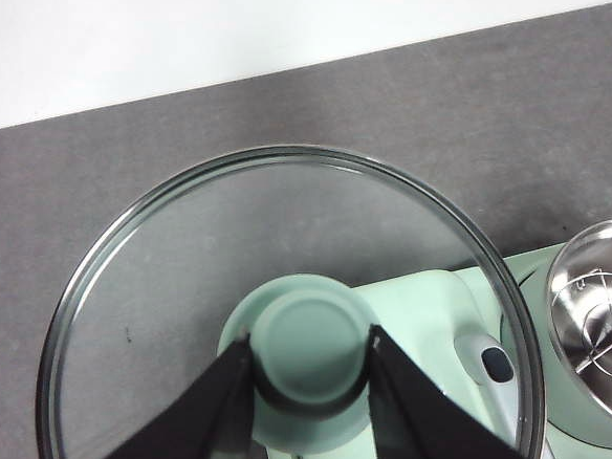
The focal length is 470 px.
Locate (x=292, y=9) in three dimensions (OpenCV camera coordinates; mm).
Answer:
(-14, -239, 522)

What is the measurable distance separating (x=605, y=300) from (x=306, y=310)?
13.84 inches

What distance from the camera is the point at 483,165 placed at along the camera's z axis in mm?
538

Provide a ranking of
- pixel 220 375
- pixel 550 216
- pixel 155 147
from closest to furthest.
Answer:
pixel 220 375, pixel 550 216, pixel 155 147

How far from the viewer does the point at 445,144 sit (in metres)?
0.551

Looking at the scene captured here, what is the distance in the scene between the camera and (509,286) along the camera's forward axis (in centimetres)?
16.0

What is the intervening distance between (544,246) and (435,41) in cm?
29.9

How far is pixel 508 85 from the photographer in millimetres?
584

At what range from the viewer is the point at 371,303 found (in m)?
0.381

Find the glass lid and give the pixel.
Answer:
[177, 282]

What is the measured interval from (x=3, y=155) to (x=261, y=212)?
0.306 metres

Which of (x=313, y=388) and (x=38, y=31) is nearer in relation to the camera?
(x=313, y=388)

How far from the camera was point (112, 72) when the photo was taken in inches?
20.98

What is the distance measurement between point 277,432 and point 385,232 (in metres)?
0.390

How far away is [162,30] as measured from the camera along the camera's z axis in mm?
501

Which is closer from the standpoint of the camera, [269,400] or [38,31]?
[269,400]

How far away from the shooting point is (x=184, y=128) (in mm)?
563

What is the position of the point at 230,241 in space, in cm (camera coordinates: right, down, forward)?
(-8.0, 1.3, 50.1)
